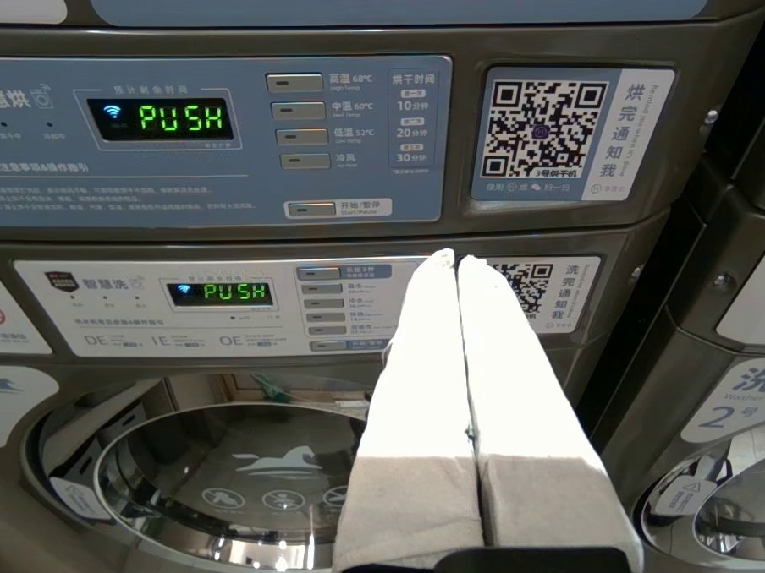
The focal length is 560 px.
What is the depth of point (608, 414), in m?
0.647
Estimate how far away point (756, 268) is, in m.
0.414
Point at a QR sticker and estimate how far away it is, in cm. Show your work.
Position in the image: (545, 111)
Edges: (487, 127), (593, 131)
Apparent size = sqrt((593 - 487)^2 + (131 - 127)^2) = 106 px
Real size ≈ 6.0 cm
Depth = focal length * real size / apparent size = 560 * 6.0 / 106 = 31.7 cm
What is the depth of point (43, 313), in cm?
40.1
